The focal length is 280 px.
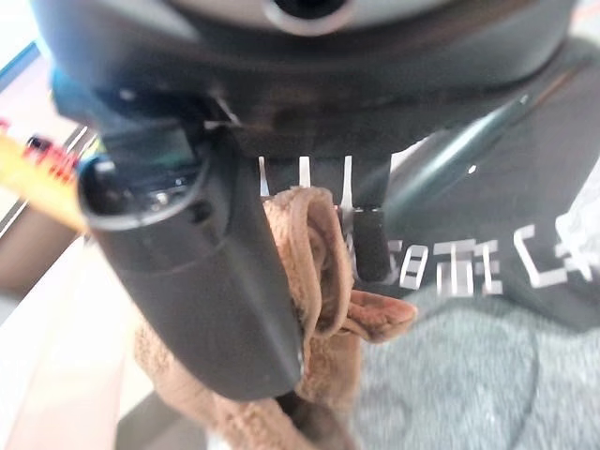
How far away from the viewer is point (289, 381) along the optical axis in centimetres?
7.6

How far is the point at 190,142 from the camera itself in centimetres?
5.2

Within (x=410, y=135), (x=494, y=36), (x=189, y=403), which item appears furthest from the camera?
(x=189, y=403)

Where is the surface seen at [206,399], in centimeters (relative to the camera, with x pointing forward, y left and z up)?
(9.5, 3.1, -5.6)

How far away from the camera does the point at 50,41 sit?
0.138ft

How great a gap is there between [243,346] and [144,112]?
5.4 cm

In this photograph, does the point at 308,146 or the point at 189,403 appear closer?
the point at 308,146

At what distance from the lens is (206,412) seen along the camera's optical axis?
0.096 metres

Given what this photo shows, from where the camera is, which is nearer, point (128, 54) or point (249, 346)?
point (128, 54)

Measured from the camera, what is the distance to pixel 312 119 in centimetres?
5.7

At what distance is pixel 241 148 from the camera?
66 mm

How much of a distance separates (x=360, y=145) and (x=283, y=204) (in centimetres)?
2.6

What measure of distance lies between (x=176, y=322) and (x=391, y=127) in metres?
0.064

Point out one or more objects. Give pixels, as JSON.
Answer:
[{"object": "cloth", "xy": [318, 281]}]

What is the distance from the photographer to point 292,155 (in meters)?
0.072

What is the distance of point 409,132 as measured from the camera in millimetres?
64

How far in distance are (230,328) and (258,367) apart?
0.60 inches

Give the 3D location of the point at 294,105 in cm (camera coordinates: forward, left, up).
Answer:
(5.3, 0.1, 2.4)
